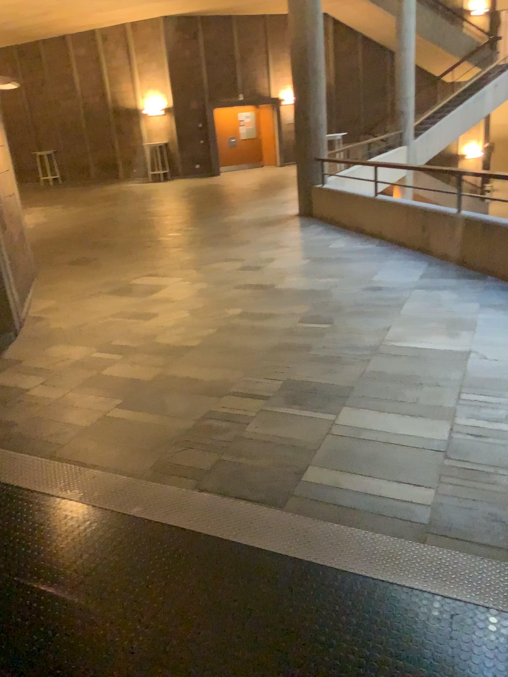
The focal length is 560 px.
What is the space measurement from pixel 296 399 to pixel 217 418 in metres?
0.50

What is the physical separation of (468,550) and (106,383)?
255 cm

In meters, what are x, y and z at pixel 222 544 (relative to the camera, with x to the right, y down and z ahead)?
(-0.12, 0.86, 2.25)

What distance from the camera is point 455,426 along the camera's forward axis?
296 cm

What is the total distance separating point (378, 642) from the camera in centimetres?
176

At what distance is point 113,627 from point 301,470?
114cm

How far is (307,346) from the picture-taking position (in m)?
4.17

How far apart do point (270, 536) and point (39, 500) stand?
1.12 metres

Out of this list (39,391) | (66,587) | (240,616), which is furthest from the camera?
(39,391)

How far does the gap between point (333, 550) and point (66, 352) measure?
3.00 m

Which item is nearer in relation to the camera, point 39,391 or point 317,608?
point 317,608

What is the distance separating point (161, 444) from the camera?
305cm

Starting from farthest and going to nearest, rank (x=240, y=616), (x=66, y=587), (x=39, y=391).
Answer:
(x=39, y=391), (x=66, y=587), (x=240, y=616)

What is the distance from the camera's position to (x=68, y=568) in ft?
7.05

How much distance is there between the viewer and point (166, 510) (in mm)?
2490

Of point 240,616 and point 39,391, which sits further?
point 39,391

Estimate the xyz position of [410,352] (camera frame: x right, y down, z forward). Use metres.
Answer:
(1.09, 0.14, 3.90)

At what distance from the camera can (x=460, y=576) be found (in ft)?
6.57

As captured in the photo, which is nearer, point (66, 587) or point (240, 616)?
point (240, 616)

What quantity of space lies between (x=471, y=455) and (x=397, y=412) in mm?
530

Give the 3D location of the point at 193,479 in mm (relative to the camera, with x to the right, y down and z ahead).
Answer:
(-290, 717, 2723)

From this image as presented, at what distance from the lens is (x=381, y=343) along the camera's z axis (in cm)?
408

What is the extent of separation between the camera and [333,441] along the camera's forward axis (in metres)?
2.94
